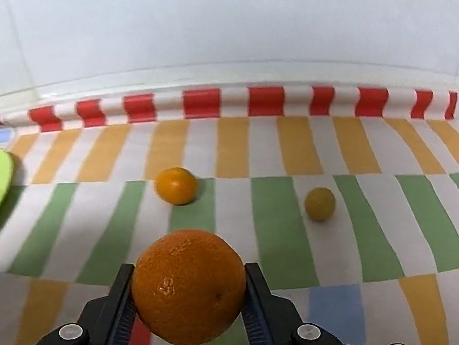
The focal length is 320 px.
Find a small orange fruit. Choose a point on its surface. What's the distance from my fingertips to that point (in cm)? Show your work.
Where the fingertips would meet: at (191, 274), depth ≈ 12.9 cm
Small orange fruit: at (177, 186), depth ≈ 25.7 cm
Ahead = object depth − fingertip depth = 25.7 − 12.9 = 12.8 cm
Right of the fingertips ≈ -1.0 cm
Down from the fingertips ≈ -3.7 cm
Straight-line distance = √(ahead² + right² + down²) = √(12.8² + (-1.0)² + (-3.7)²) = 13.4 cm
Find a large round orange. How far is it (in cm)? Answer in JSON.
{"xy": [188, 279], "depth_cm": 9.1}
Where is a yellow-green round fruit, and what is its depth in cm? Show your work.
Pixel: (320, 202)
Edges: (320, 187), (320, 221)
Size in the image = 221 − 187 = 34 px
Real size ≈ 2.6 cm
Distance = focal length × real size ÷ size in the image = 320 × 2.6 ÷ 34 = 24.5 cm
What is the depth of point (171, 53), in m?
0.35
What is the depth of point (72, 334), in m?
0.07
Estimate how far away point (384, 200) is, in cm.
24.3
